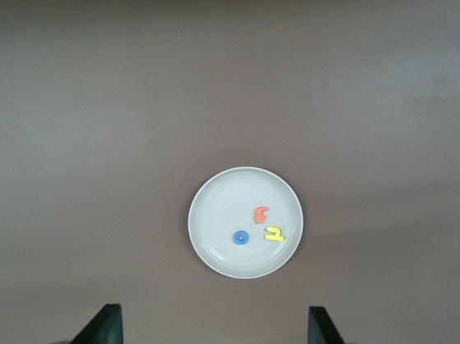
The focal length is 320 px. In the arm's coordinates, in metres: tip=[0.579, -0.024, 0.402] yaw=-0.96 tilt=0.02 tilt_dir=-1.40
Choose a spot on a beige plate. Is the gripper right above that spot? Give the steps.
Beige plate: at (220, 205)
Spot straight below the gripper: (227, 203)
Offset right in the image ~ -0.011 m
Offset up in the image ~ -0.003 m
Image right, in the arm's axes = (cos(yaw), sin(yaw)) = (cos(-0.96), sin(-0.96)) = (0.574, -0.819)
Image up, in the arm's axes = (-sin(yaw), cos(yaw)) = (0.819, 0.574)
Move = offset right * image right + offset up * image up = -0.011 * (0.574, -0.819) + (-0.003) * (0.819, 0.574) = (-0.009, 0.007) m
Goal = tip + move = (0.579, -0.024) + (-0.009, 0.007) = (0.570, -0.017) m
Distance to move = sqrt((-0.009)**2 + 0.007**2) = 0.011 m
Lined up (within 0.02 m)? 0.011 < 0.02, so yes
